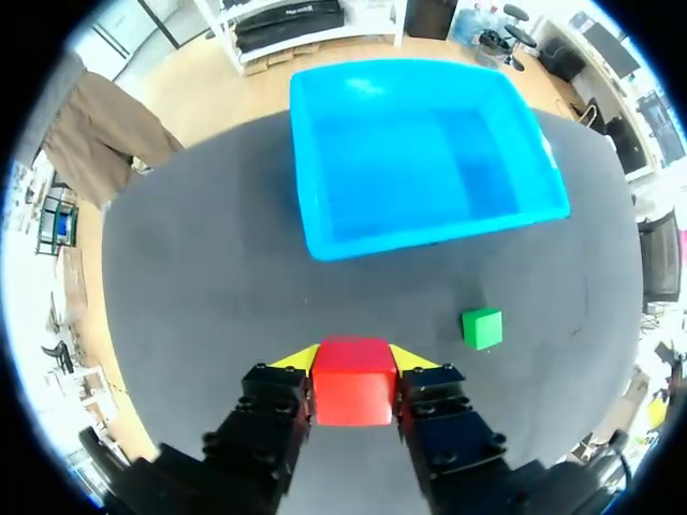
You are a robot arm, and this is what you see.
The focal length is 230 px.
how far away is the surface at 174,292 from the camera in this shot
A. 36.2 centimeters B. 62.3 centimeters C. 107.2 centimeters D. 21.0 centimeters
D
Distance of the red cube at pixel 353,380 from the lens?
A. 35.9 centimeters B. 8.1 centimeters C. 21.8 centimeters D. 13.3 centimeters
B
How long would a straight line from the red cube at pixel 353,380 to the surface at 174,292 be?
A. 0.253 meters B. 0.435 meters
A
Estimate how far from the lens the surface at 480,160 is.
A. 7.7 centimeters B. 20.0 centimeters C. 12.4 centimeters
B
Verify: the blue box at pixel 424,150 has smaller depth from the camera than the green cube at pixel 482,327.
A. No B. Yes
A
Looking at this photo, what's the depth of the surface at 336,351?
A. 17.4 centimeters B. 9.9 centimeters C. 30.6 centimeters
B
